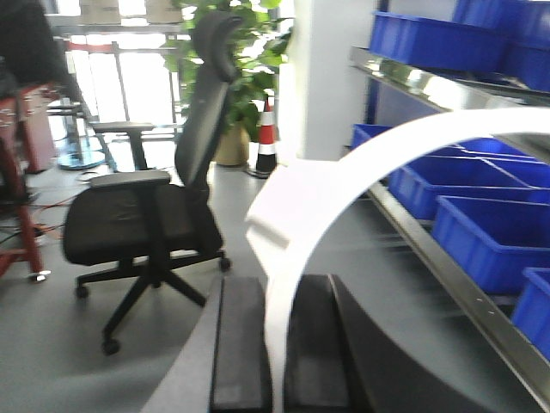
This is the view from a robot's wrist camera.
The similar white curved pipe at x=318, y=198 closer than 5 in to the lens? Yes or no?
Yes
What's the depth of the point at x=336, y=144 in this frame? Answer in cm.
~247.0 cm
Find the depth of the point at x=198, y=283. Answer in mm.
~1824 mm
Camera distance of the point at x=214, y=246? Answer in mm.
~1493 mm
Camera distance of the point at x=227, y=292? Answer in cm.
~9.7 cm
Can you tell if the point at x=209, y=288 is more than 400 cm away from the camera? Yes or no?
No
